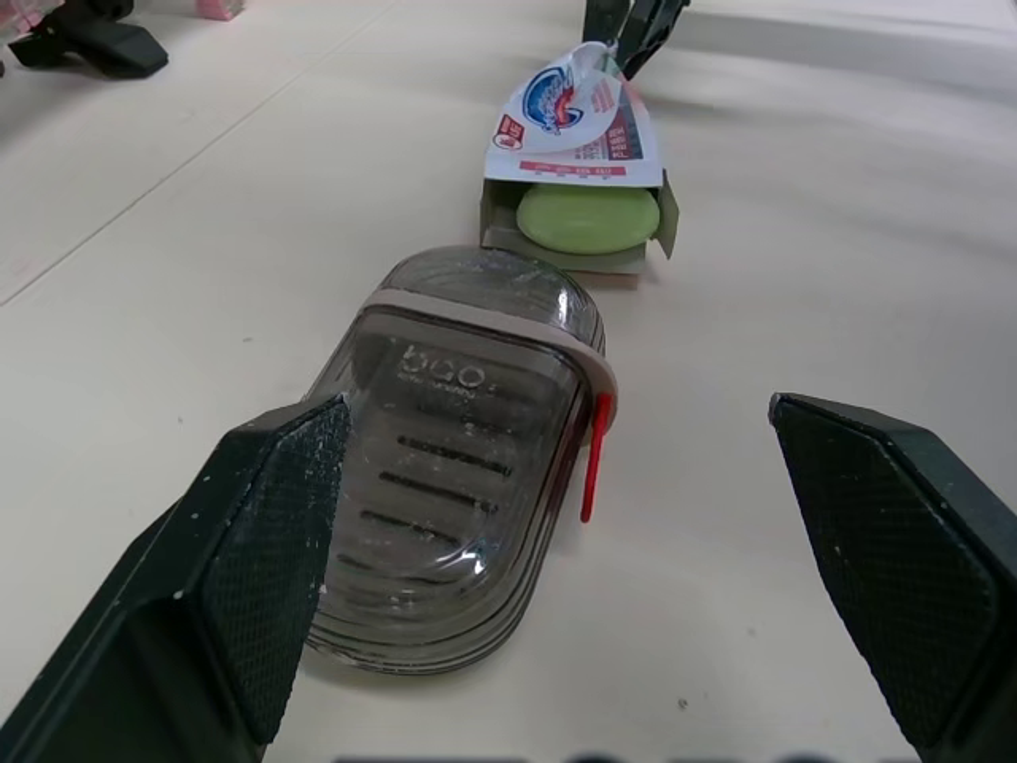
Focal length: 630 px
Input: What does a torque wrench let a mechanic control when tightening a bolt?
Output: It lets the mechanic control how much turning force is applied to the bolt.
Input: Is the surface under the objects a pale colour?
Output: Yes, it is pale.
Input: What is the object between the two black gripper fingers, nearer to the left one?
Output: It is a clear plastic container with a pale band across it.
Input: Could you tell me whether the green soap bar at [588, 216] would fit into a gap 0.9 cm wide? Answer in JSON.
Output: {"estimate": false}
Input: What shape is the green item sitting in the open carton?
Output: It is a smooth, rounded oval.
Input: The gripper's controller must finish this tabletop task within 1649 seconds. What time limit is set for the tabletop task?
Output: The time limit is 1649 seconds.
